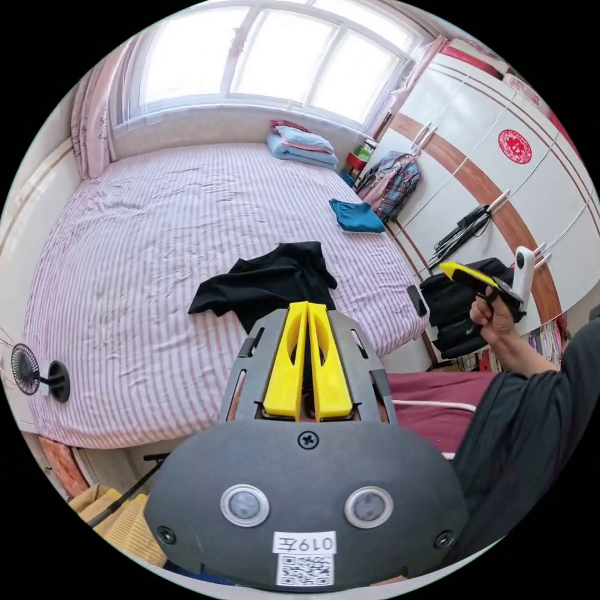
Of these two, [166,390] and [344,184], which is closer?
[166,390]

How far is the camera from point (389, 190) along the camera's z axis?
1592mm

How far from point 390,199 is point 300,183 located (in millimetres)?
1084

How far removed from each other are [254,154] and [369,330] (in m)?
1.852

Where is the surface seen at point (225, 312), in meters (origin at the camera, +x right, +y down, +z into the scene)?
(-0.317, 0.034, 0.680)

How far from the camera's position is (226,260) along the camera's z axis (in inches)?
30.87

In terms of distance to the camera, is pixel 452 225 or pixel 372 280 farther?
pixel 452 225

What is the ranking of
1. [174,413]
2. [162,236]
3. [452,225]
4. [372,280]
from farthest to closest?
[452,225]
[372,280]
[162,236]
[174,413]

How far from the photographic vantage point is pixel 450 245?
134.2cm

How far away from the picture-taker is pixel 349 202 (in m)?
1.249

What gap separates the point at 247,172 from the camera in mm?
1129

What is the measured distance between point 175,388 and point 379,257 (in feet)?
4.333

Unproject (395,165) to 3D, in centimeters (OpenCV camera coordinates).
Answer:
(103.7, -154.9, 143.5)

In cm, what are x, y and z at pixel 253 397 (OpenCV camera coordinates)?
(-2.0, 3.8, 6.5)

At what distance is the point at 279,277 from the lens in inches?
32.05

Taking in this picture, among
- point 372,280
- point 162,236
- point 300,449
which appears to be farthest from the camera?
point 372,280

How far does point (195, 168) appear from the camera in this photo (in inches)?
39.38

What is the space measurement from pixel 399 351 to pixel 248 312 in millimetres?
1731

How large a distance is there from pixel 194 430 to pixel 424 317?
1419mm

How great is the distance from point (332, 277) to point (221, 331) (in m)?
0.567

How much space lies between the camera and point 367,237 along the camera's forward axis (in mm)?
1188

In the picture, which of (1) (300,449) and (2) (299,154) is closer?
(1) (300,449)

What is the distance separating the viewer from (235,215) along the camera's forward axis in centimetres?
91.6
